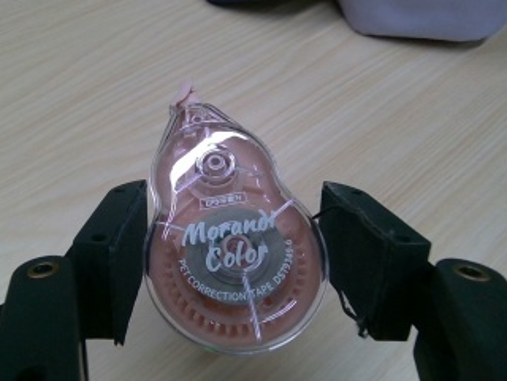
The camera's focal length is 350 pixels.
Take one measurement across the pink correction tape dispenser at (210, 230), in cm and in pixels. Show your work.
True span ≈ 4.1 cm
Edge pixels: (146, 271), (283, 185)
Span in pixels = sqrt((283 - 146)^2 + (271 - 185)^2) = 162 px
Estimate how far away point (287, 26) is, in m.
0.261
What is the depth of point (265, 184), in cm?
8.9
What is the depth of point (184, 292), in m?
0.078
